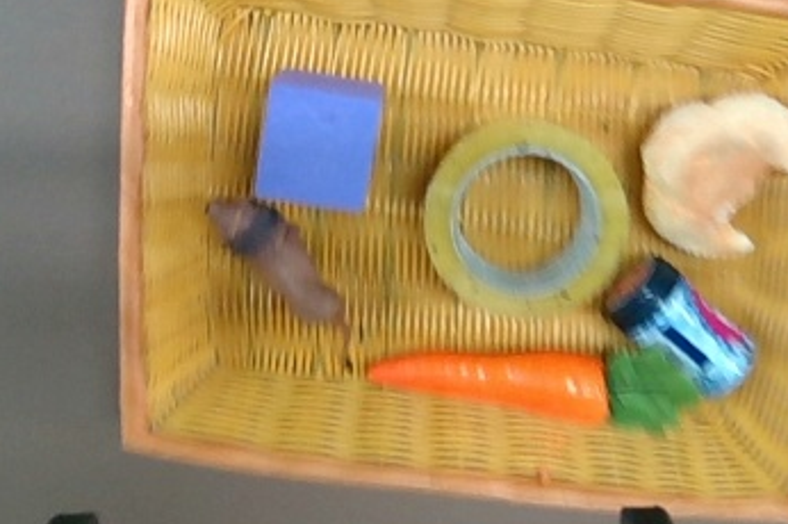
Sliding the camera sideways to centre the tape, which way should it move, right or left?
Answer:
Right
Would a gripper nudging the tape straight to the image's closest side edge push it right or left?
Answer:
Right
